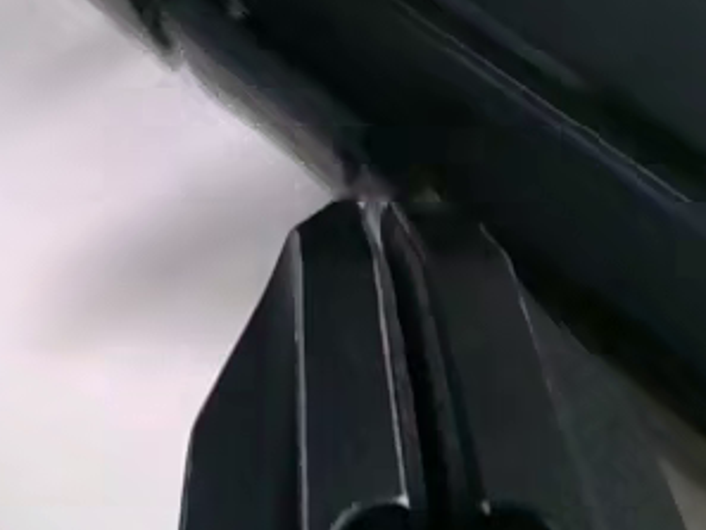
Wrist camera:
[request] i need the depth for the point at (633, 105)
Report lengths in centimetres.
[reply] 9.1 centimetres
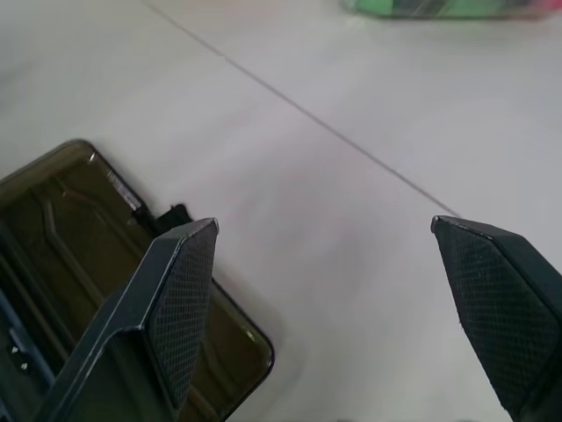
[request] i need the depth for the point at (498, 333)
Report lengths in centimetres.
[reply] 7.0 centimetres
